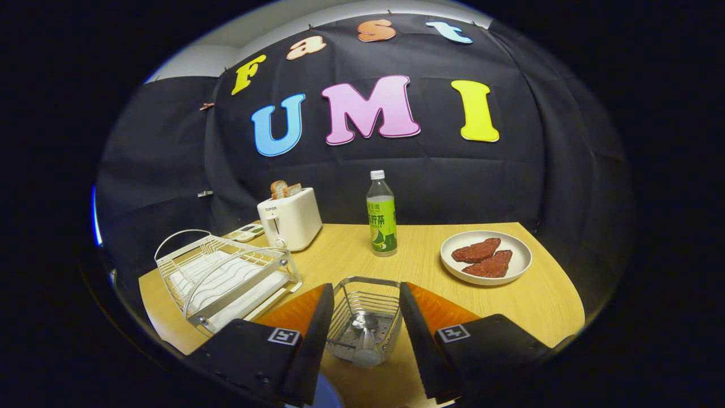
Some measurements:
The wooden table at pixel (x=419, y=250) is at a depth of 427 mm.
The depth at the green-labelled bottle at pixel (x=380, y=218) is 391 mm.
The image puts pixel (x=262, y=265) at a depth of 392 mm.
In this photo, of pixel (x=265, y=298) and pixel (x=354, y=264), the one closer to the camera is pixel (x=265, y=298).
Comparing pixel (x=217, y=177) and pixel (x=463, y=231), the more distant object is pixel (x=217, y=177).
The depth at the white toaster at pixel (x=290, y=221) is 455 mm.
Pixel (x=399, y=137) is at a depth of 587 mm.
